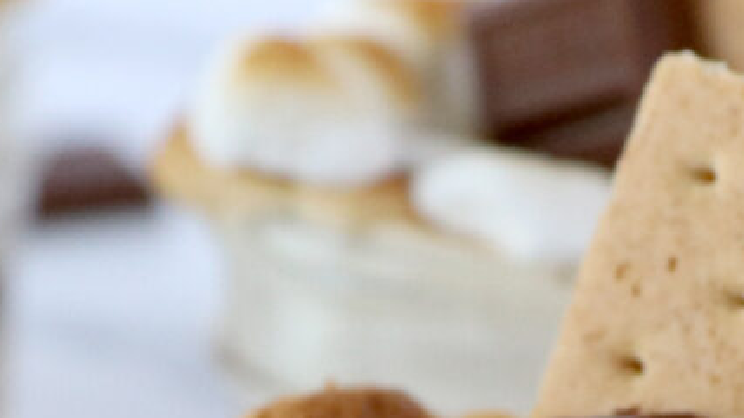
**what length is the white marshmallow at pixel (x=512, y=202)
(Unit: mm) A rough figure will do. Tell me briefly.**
close to 21 millimetres

